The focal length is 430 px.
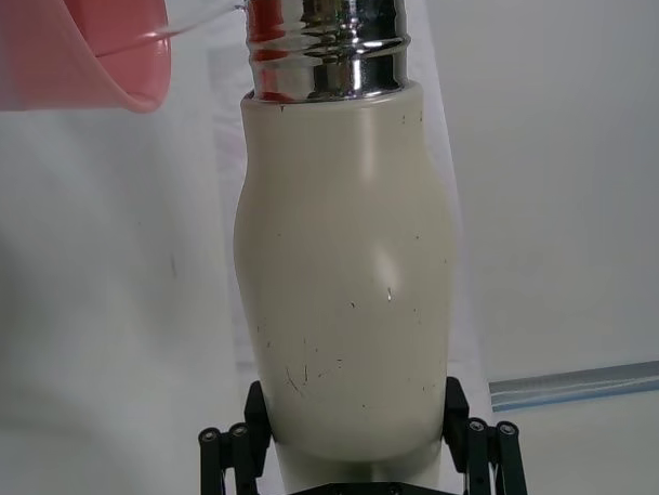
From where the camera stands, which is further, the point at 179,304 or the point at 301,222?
the point at 179,304

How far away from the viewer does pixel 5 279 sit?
166 millimetres

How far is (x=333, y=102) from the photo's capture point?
104 millimetres

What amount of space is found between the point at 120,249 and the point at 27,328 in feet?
0.30

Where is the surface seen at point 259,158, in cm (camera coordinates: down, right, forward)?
(-2.4, -1.9, 11.5)

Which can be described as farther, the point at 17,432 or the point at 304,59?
the point at 17,432

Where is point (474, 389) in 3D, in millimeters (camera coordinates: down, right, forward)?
(181, 185, 533)

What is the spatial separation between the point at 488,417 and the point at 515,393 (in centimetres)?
23.1

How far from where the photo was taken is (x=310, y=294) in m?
0.12

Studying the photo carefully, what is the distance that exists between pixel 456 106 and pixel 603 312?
43.3cm

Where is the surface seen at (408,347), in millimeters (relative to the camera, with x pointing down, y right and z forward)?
(30, 24, 128)

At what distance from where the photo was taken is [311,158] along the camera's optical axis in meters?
0.11

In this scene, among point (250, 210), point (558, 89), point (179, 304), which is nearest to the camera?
point (250, 210)

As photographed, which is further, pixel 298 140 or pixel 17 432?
pixel 17 432

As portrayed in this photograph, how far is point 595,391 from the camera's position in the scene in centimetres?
72.5

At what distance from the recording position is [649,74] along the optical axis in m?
0.67

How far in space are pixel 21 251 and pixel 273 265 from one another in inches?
4.93

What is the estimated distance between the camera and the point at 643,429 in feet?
2.36

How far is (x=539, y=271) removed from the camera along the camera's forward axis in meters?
0.71

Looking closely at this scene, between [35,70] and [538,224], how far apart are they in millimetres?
736

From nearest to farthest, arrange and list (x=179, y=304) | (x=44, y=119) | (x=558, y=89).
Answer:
(x=44, y=119) < (x=179, y=304) < (x=558, y=89)

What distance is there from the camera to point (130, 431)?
241 millimetres

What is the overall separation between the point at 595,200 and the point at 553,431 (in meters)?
0.40
